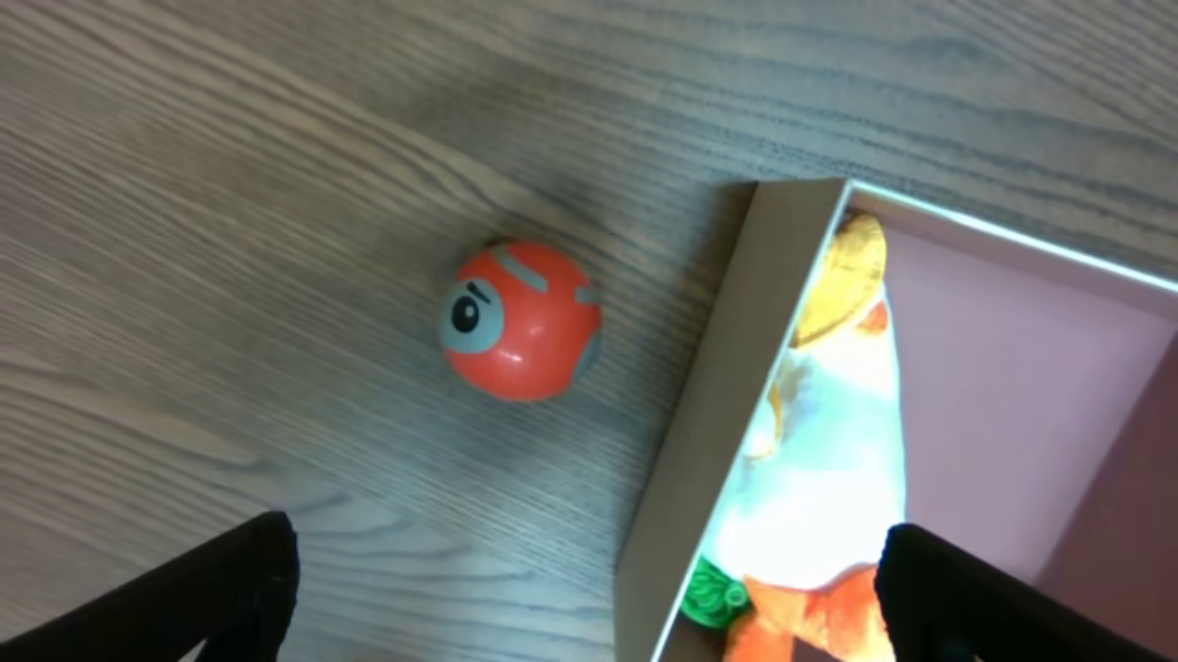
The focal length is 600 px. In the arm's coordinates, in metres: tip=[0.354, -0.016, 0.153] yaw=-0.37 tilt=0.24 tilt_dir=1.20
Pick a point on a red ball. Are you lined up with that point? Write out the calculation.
Red ball: at (521, 313)
Going straight down, the gripper lands at: (588, 358)
Error right in the picture ≈ -0.022 m
Error up in the picture ≈ 0.017 m
Picture right, in the arm's axes = (cos(yaw), sin(yaw)) = (cos(-0.37), sin(-0.37)) = (0.932, -0.362)
Picture up, in the arm's axes = (-sin(yaw), cos(yaw)) = (0.362, 0.932)
Move = error right × picture right + error up × picture up = -0.022 × (0.932, -0.362) + 0.017 × (0.362, 0.932) = (-0.014, 0.024) m
Goal = tip + move = (0.354, -0.016) + (-0.014, 0.024) = (0.340, 0.008) m
Length of the move = √((-0.014)² + 0.024²) = 0.028 m
Lined up (within 0.02 m)? 0.028 ≥ 0.02, so no
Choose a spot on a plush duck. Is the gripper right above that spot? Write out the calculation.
Plush duck: at (807, 513)
Going straight down, the gripper lands at: (588, 358)
Error right in the picture ≈ 0.071 m
Error up in the picture ≈ -0.044 m
Picture right, in the arm's axes = (cos(yaw), sin(yaw)) = (cos(-0.37), sin(-0.37)) = (0.932, -0.362)
Picture up, in the arm's axes = (-sin(yaw), cos(yaw)) = (0.362, 0.932)
Move = error right × picture right + error up × picture up = 0.071 × (0.932, -0.362) + (-0.044) × (0.362, 0.932) = (0.050, -0.067) m
Goal = tip + move = (0.354, -0.016) + (0.050, -0.067) = (0.404, -0.083) m
Length of the move = √(0.050² + (-0.067)²) = 0.084 m
Lined up (within 0.02 m)? 0.084 ≥ 0.02, so no
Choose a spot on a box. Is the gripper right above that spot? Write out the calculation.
Box: at (1037, 328)
Going straight down, the gripper lands at: (588, 358)
Error right in the picture ≈ 0.188 m
Error up in the picture ≈ 0.004 m
Picture right, in the arm's axes = (cos(yaw), sin(yaw)) = (cos(-0.37), sin(-0.37)) = (0.932, -0.362)
Picture up, in the arm's axes = (-sin(yaw), cos(yaw)) = (0.362, 0.932)
Move = error right × picture right + error up × picture up = 0.188 × (0.932, -0.362) + 0.004 × (0.362, 0.932) = (0.177, -0.064) m
Goal = tip + move = (0.354, -0.016) + (0.177, -0.064) = (0.531, -0.080) m
Length of the move = √(0.177² + (-0.064)²) = 0.188 m
Lined up (within 0.02 m)? 0.188 ≥ 0.02, so no
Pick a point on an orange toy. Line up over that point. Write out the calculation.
Orange toy: at (832, 618)
Going straight down, the gripper lands at: (588, 358)
Error right in the picture ≈ 0.082 m
Error up in the picture ≈ -0.081 m
Picture right, in the arm's axes = (cos(yaw), sin(yaw)) = (cos(-0.37), sin(-0.37)) = (0.932, -0.362)
Picture up, in the arm's axes = (-sin(yaw), cos(yaw)) = (0.362, 0.932)
Move = error right × picture right + error up × picture up = 0.082 × (0.932, -0.362) + (-0.081) × (0.362, 0.932) = (0.047, -0.105) m
Goal = tip + move = (0.354, -0.016) + (0.047, -0.105) = (0.401, -0.121) m
Length of the move = √(0.047² + (-0.105)²) = 0.115 m
Already lined up (within 0.02 m)? 0.115 ≥ 0.02, so no
